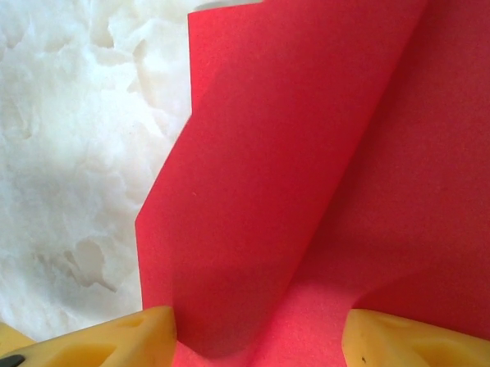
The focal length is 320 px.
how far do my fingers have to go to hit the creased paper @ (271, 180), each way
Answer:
It's 0.2 centimeters to the right, 4.0 centimeters up and 1.0 centimeters forward.
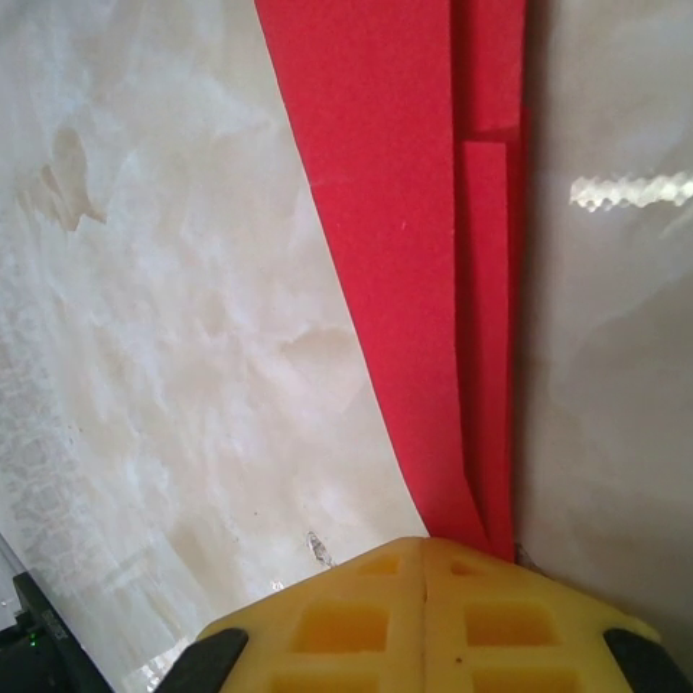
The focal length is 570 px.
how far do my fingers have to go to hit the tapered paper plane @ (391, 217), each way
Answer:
It's 0.5 centimeters to the left, 5.7 centimeters up and 0.1 centimeters forward.
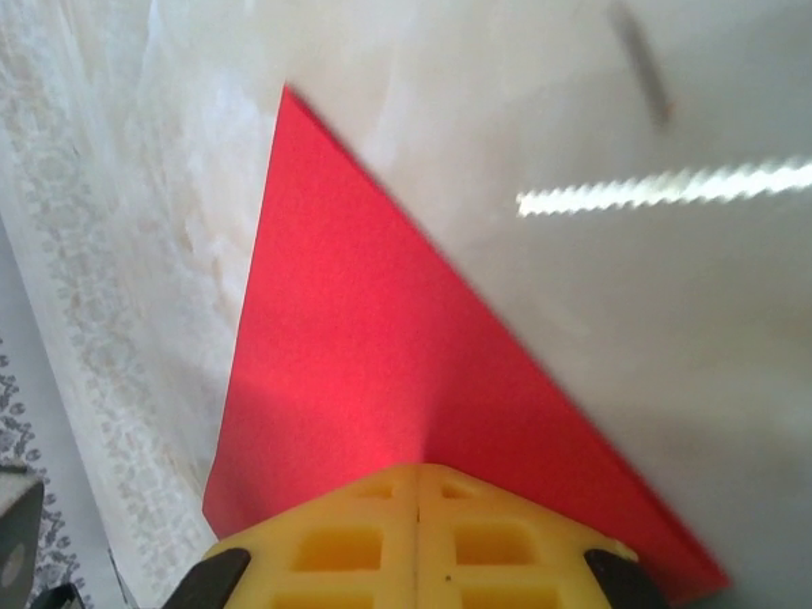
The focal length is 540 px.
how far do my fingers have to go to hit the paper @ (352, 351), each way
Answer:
It's 1.3 centimeters to the left, 1.9 centimeters up and 1.5 centimeters forward.
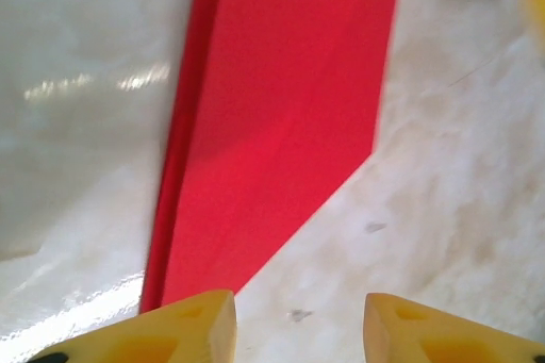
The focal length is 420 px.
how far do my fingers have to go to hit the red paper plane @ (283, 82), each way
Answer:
It's 0.7 centimeters to the left, 3.0 centimeters up and 8.1 centimeters forward.
